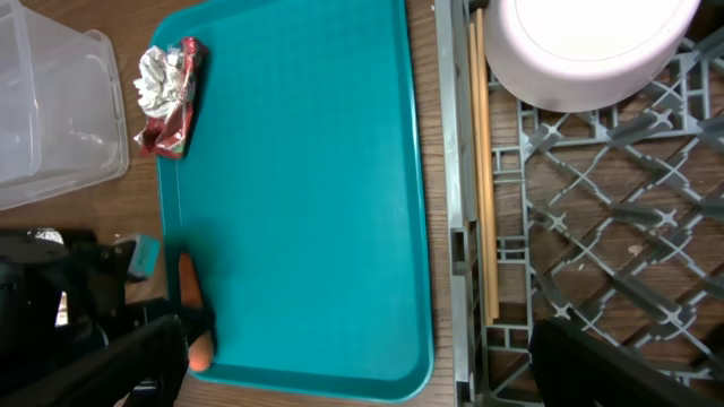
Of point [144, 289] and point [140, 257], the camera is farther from point [144, 289].
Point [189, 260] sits 41 centimetres from the camera.
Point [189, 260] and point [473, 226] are 31 centimetres apart.
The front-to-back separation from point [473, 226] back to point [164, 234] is 15 centimetres.
